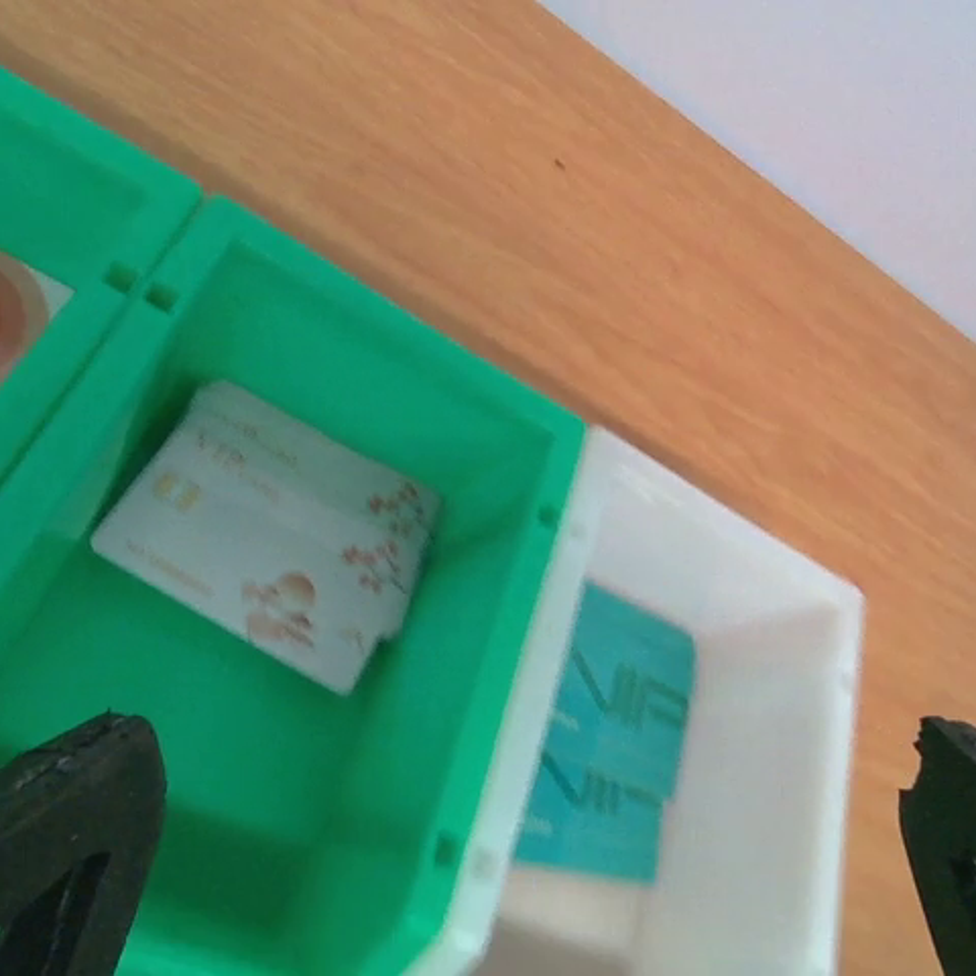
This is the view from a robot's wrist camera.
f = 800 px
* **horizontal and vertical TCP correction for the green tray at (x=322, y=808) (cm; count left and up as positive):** [6.4, -12.0]
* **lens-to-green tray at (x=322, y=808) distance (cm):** 23.8
